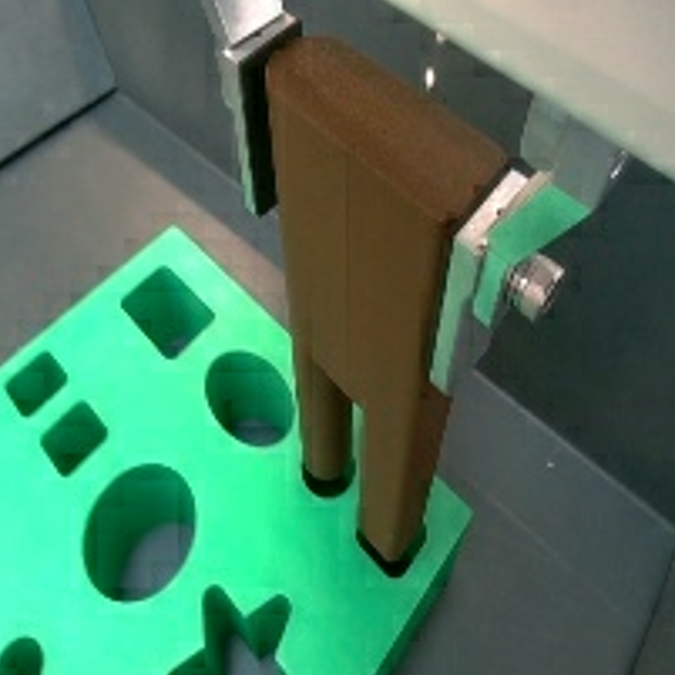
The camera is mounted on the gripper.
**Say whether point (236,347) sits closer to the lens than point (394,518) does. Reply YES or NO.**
NO.

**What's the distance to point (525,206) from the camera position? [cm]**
9.9 cm.

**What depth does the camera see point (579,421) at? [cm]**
30.7 cm.

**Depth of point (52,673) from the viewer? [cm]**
20.5 cm.

